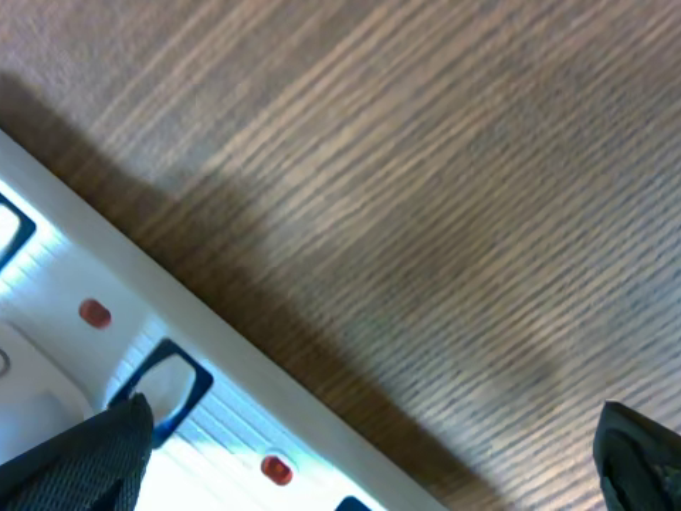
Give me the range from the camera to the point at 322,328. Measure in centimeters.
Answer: ~11.6 cm
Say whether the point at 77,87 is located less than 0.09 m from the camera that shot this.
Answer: nope
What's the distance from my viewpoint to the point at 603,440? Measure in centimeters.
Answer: ~8.8 cm
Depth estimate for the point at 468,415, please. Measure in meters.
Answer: ~0.110 m
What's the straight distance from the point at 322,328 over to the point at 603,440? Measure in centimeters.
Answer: ~6.6 cm
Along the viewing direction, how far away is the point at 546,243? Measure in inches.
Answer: ~3.9 in
